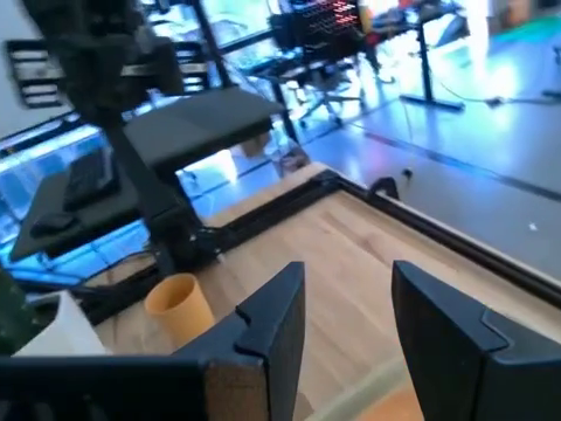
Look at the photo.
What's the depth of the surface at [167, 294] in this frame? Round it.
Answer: 60 cm
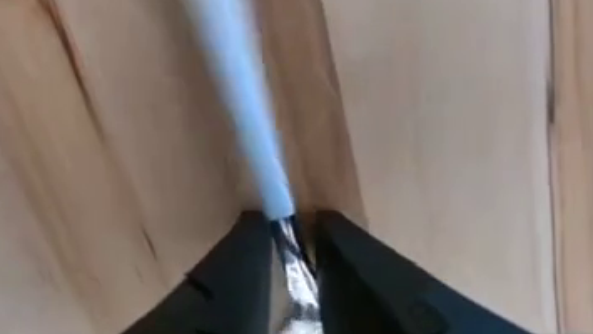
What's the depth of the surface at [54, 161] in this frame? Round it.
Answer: 10 cm
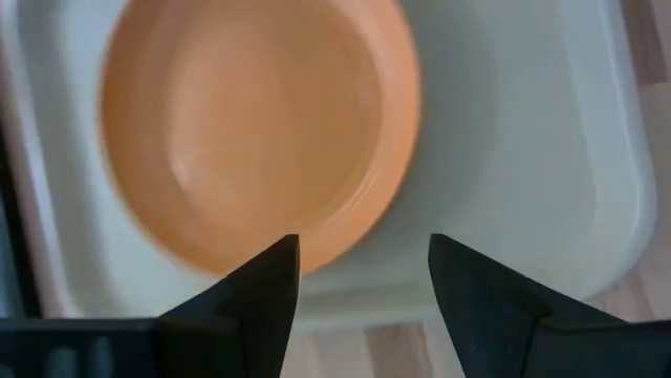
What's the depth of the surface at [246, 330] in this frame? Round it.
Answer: 6 cm
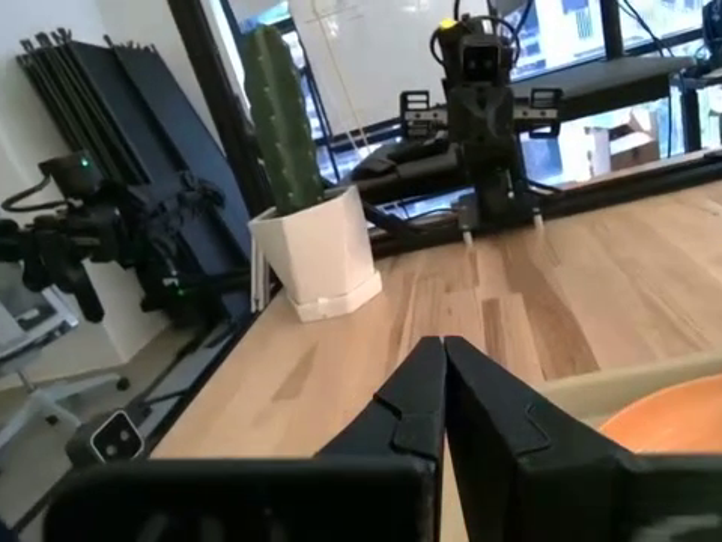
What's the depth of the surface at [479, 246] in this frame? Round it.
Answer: 71 cm
